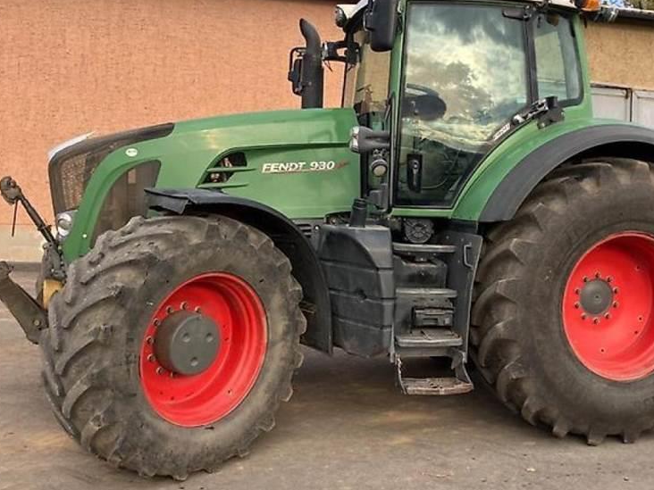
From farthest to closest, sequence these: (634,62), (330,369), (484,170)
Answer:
(634,62)
(330,369)
(484,170)

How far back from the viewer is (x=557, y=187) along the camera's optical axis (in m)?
4.12

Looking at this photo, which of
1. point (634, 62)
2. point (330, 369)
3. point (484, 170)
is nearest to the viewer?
point (484, 170)

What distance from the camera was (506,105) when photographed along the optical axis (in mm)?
4449

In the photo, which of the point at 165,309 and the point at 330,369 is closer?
the point at 165,309

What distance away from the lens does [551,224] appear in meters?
3.99

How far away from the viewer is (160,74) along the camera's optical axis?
11.9 metres

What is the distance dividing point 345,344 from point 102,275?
131 centimetres

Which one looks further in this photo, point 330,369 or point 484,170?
point 330,369

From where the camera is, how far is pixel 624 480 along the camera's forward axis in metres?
3.64

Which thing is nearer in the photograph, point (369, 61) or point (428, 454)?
point (428, 454)

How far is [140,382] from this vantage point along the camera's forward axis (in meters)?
3.46

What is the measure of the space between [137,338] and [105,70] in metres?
9.23

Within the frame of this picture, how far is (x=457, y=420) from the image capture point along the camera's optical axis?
178 inches

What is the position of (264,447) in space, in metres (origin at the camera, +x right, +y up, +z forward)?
(-0.31, -1.02, 4.01)

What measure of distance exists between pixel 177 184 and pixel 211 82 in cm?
832

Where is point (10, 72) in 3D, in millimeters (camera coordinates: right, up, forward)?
(-4562, 2493, 11614)

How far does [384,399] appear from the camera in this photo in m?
4.95

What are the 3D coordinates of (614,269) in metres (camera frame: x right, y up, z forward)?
(1.64, -0.14, 4.42)

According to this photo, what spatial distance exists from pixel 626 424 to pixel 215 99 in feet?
30.3

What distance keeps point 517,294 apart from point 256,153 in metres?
1.57

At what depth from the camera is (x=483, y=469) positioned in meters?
3.76

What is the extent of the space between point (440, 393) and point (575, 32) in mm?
2380
